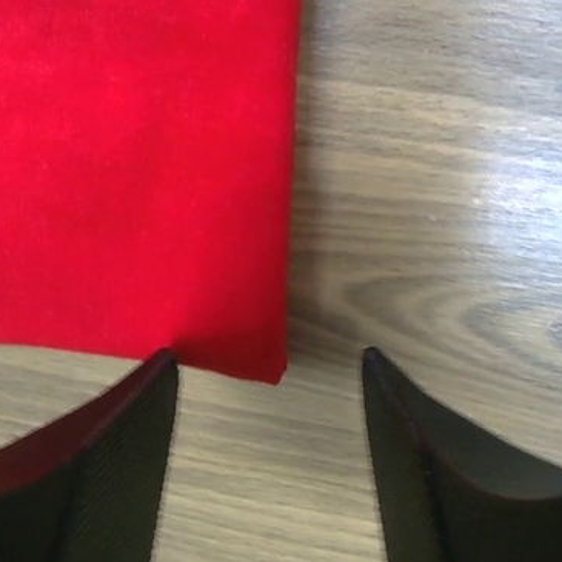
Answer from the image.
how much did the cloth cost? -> i can't tell the price from a photo.
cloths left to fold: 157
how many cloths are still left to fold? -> there are 157 cloths left to fold.
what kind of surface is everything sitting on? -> a wood-grain surface
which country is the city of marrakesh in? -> morocco
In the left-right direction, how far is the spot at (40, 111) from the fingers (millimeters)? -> left by 49 mm
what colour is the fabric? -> it's bright red.
